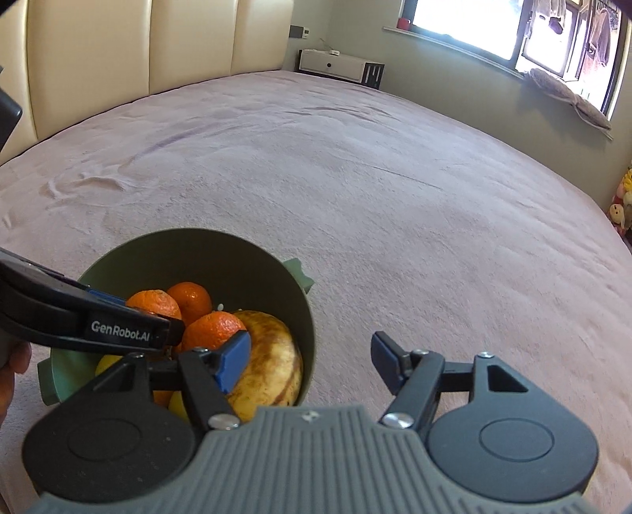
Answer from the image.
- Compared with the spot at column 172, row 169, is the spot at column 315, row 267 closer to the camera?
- Yes.
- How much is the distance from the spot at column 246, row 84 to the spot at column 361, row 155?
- Around 736mm.
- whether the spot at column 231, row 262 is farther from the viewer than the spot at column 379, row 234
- No.
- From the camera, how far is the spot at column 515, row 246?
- Around 439mm.
